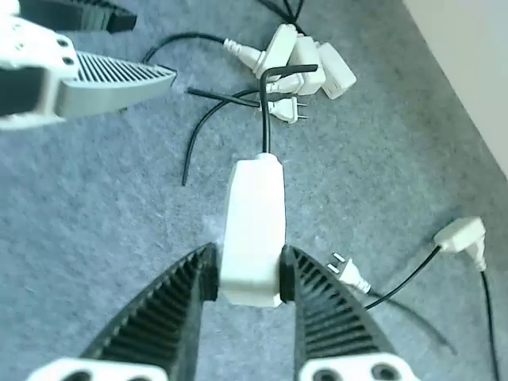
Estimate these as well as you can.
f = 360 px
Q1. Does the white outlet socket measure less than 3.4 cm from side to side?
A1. yes

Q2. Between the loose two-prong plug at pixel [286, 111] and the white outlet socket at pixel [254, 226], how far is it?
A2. 22 cm

